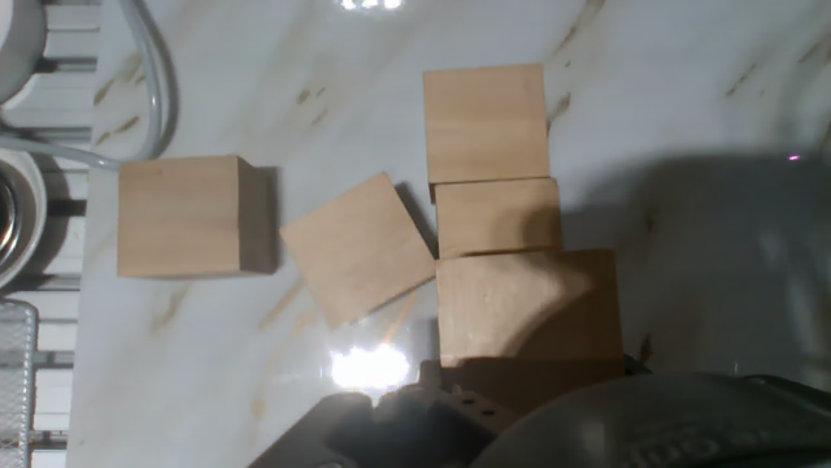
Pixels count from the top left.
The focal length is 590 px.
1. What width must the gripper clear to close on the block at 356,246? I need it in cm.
6.0 cm
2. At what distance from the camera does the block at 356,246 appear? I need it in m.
0.286 m
